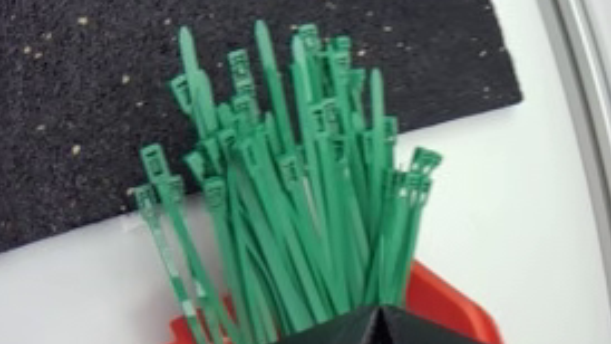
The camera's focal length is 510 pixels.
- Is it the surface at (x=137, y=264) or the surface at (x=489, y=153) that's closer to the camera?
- The surface at (x=137, y=264).
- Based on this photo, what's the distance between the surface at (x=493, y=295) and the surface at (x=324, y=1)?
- About 0.254 m apart.
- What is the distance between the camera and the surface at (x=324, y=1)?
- It's about 0.321 m away.
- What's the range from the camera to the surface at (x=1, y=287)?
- About 0.235 m.
